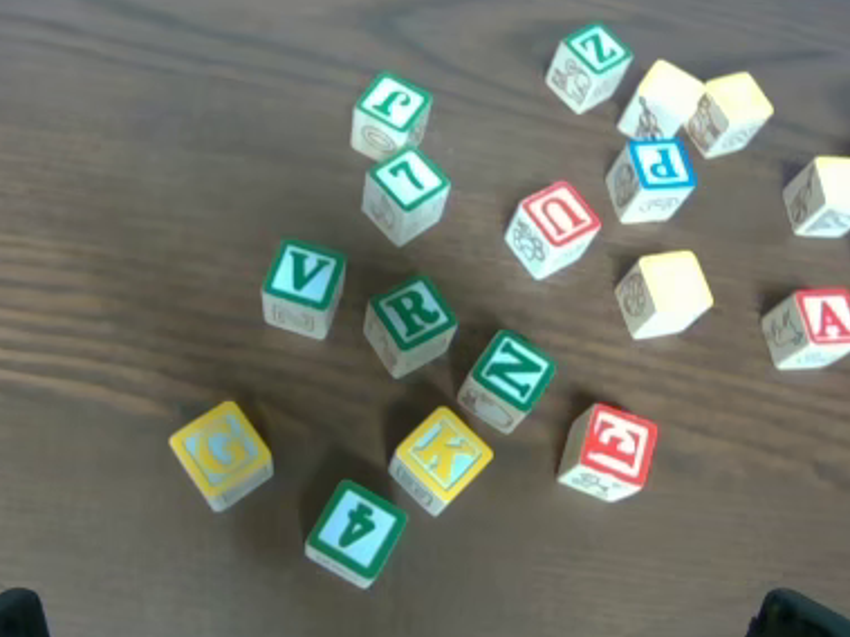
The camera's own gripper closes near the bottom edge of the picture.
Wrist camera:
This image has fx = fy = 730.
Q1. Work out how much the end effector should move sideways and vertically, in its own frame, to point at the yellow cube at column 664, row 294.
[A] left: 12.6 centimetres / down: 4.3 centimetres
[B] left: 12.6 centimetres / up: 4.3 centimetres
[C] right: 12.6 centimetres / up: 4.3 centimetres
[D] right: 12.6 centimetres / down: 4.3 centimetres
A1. [D]

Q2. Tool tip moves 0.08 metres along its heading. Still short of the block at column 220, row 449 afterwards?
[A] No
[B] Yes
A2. [B]

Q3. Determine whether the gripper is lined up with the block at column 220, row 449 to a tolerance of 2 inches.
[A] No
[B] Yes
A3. [A]

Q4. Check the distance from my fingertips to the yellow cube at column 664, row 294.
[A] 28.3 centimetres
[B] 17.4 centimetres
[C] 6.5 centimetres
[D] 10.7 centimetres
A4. [A]

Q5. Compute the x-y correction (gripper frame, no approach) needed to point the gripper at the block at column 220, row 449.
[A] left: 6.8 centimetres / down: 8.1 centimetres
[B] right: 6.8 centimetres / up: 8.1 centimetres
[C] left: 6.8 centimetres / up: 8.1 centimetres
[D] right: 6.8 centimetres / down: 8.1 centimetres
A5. [A]

